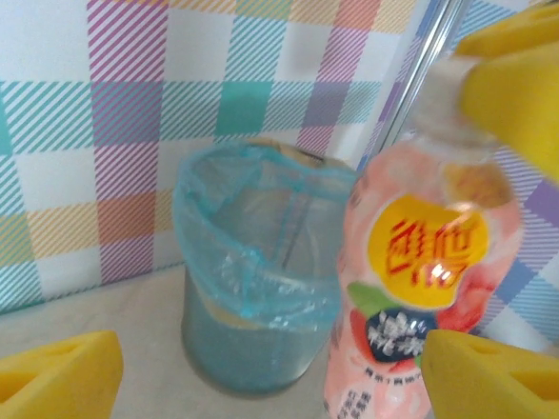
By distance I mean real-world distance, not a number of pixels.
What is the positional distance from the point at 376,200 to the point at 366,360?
85 millimetres

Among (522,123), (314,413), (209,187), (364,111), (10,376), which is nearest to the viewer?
(10,376)

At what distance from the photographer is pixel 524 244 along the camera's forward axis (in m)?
0.674

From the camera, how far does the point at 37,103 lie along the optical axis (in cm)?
40.3

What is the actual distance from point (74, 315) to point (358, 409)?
1.661ft

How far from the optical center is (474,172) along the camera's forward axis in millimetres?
127

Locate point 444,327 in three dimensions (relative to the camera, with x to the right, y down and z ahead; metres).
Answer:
(0.063, 0.045, 0.144)

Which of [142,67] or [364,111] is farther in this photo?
[364,111]

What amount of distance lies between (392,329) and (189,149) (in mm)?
468

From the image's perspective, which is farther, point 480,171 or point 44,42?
point 44,42

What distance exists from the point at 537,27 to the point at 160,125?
0.465 m

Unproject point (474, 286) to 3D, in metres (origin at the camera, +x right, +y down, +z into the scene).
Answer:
(0.071, 0.028, 0.138)

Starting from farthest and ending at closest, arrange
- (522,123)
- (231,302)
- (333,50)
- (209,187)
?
(333,50)
(209,187)
(231,302)
(522,123)

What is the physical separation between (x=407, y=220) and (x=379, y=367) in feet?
0.271

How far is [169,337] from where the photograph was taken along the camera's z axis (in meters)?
0.568

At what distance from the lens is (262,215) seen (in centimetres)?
55.0

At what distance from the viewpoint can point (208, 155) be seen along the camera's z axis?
0.463 m

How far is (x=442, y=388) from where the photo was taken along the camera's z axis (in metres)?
0.085

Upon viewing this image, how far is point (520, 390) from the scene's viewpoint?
0.063 metres

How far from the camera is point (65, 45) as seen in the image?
1.262ft

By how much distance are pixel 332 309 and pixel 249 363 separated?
6.81 inches

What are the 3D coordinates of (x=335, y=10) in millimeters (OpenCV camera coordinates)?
(84, -298, 558)
